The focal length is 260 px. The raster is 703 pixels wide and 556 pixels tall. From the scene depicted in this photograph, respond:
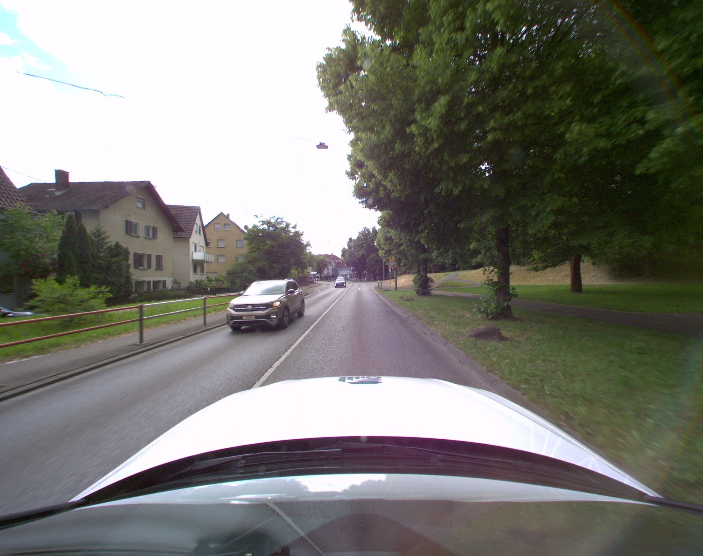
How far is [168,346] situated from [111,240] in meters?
20.5

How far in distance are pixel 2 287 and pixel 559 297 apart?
3056 cm

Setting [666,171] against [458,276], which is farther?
[458,276]

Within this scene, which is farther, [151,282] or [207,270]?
[207,270]

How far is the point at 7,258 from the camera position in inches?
565

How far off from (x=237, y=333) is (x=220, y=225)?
1650 inches

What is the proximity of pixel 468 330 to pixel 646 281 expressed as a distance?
28.6 m

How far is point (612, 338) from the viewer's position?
515 centimetres

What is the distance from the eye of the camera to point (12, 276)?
47.9 feet

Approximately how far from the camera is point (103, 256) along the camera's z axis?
17.0m

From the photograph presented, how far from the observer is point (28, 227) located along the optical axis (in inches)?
560

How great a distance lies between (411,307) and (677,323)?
7830 millimetres

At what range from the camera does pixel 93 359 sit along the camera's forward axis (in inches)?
196

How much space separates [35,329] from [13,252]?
11.8 meters

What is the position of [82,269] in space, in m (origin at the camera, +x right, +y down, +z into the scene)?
(-16.73, -0.43, 16.06)

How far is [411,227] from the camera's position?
10457 mm

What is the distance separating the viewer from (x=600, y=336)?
5585mm

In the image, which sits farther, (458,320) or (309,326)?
(309,326)

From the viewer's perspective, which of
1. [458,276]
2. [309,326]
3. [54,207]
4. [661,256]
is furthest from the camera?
[458,276]

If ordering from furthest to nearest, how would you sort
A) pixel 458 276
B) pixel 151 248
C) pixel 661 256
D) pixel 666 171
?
1. pixel 458 276
2. pixel 661 256
3. pixel 151 248
4. pixel 666 171

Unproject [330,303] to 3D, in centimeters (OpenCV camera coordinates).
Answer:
(-159, 161, 1606)

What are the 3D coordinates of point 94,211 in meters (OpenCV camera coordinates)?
(-18.59, -4.57, 18.65)

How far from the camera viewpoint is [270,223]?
25409 mm
